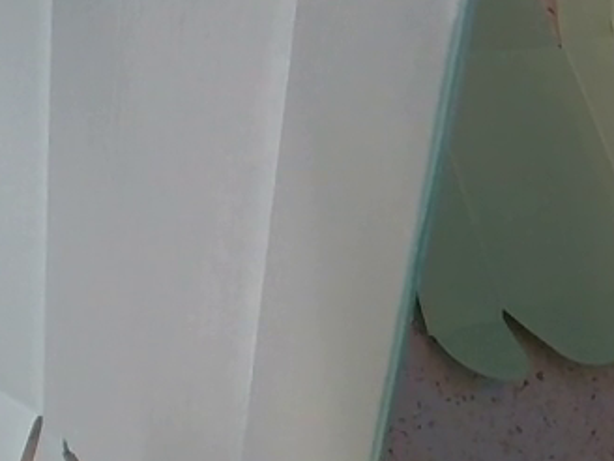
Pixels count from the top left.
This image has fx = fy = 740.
Distance from the spot at <521, 102> to the spot at <92, 302>? Measure in centimetres. Tell me briefly.
Best guess: 32.1 cm.

20 cm — is the spot at <511, 171> closer than that to the camera? Reply YES or NO.
NO

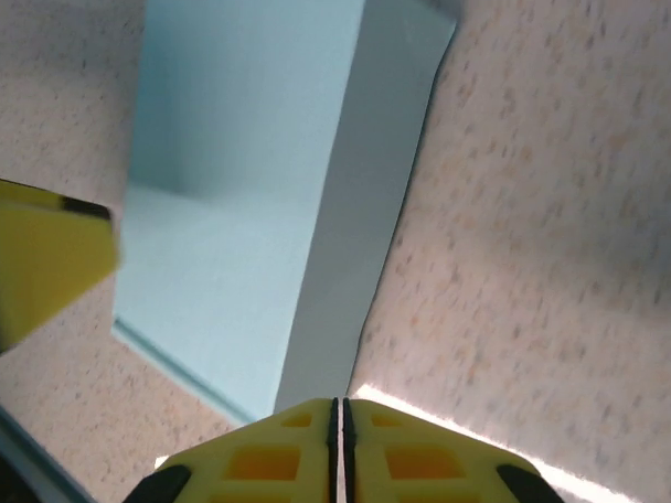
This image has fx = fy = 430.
Distance from the spot at <556, 336> to the spot at <145, 353>? Measure in centimetres. Tell me briefly.
Best guess: 16.0 cm.

9 cm — is the spot at <556, 336> closer than that to the camera? Reply YES or NO.
NO

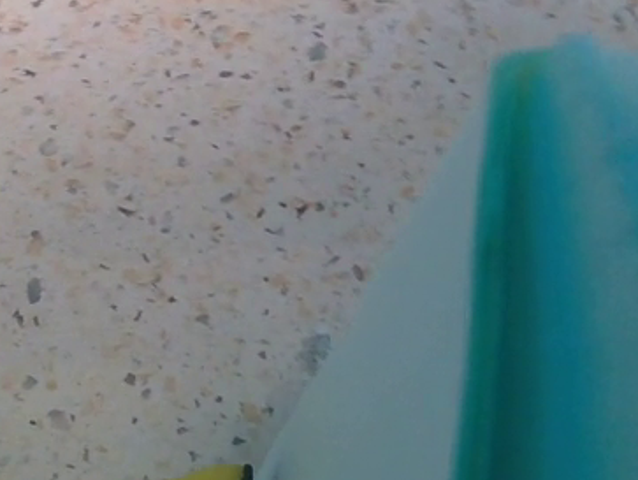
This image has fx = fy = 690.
Distance from the spot at <37, 247> to the spot at <127, 111>? Measure in centimetres. Tell me briefly.
Best guess: 3.8 cm.

12 cm — is the spot at <528, 85> closer than that to the camera? Reply YES or NO.
NO

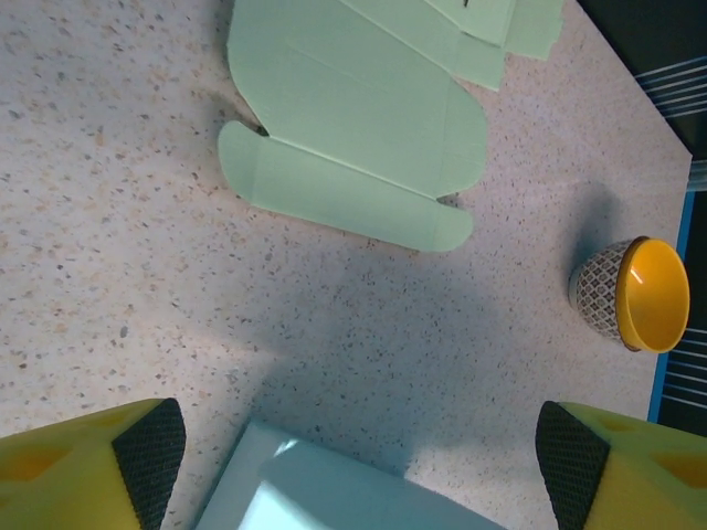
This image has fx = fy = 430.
Distance from the spot at <645, 463> to the spot at <432, 215>? Measure in centimetres. Tell me briefly.
Best guess: 26.4 cm.

90 cm — is the spot at <478, 305> closer than that to the camera? Reply YES or NO.
YES

